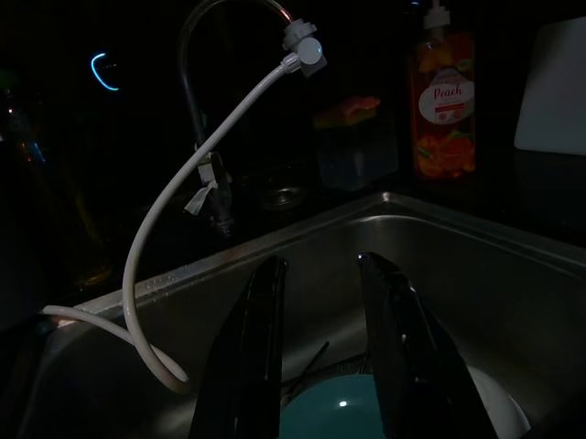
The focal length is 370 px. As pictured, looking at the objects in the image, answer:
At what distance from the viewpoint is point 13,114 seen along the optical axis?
402 millimetres

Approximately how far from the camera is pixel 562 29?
1.835 ft

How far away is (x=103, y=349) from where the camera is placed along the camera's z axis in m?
0.442

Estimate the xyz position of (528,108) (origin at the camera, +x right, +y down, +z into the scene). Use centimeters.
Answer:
(38.5, -17.9, 60.7)

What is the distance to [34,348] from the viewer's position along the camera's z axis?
0.411m

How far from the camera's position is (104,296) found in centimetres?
47.3

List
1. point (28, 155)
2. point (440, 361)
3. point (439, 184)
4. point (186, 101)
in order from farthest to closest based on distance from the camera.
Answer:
point (439, 184), point (186, 101), point (28, 155), point (440, 361)

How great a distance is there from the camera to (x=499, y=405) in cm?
40.8

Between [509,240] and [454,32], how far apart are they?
0.959 feet

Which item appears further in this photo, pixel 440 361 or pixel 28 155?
pixel 28 155

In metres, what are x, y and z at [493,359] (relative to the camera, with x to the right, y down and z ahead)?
(0.259, 0.187, 0.479)

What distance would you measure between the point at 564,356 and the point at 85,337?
1.753ft

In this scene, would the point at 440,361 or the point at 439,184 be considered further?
the point at 439,184

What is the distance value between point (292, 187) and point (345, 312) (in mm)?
228

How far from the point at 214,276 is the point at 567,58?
61.4 cm

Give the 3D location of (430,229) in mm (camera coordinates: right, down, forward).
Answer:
(193, 18, 525)

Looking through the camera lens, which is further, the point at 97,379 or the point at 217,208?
the point at 217,208

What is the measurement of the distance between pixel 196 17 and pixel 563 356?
55.0 centimetres

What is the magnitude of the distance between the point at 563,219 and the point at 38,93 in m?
0.614

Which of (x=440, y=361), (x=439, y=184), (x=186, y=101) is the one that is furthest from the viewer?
(x=439, y=184)

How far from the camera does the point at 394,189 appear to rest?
61.0 cm

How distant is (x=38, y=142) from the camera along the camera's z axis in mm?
415

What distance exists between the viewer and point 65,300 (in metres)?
0.463
